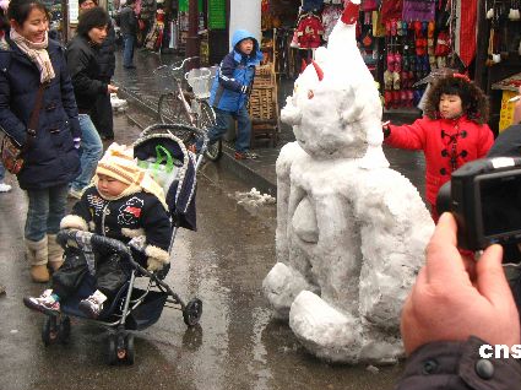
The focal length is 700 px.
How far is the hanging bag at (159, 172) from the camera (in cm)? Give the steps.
Opposite edges: (138, 159), (168, 190)
Physical size: about 28.4 cm
Size in pixels = sqrt((168 - 138)^2 + (190 - 159)^2) = 43 px
Distance = focal length * physical size / size in pixels = 700 * 28.4 / 43 = 462.3 cm
